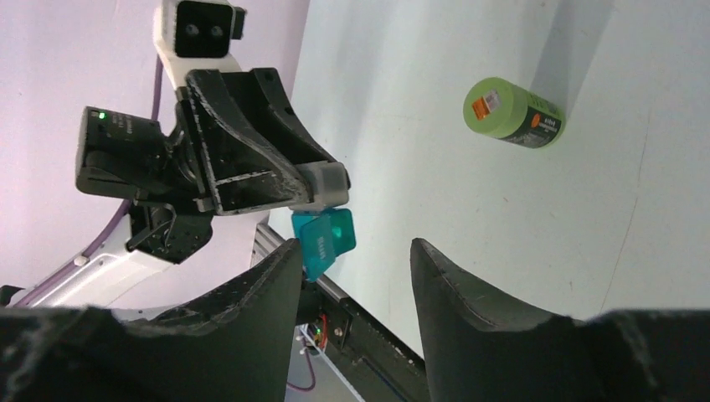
1. Does the camera see pixel x=223, y=294 from a shorter distance than pixel x=0, y=277? Reply YES or NO.
YES
2. depth of the box at x=323, y=238
A rough figure will do.
Looks like 8in.
3. what is distance of pixel x=393, y=287 to the camera
A rough figure will do.
Somewhere near 21in.
4. Measure how much further back pixel x=381, y=229 is relative to pixel x=453, y=169. A rough figure will do.
Close to 4in.
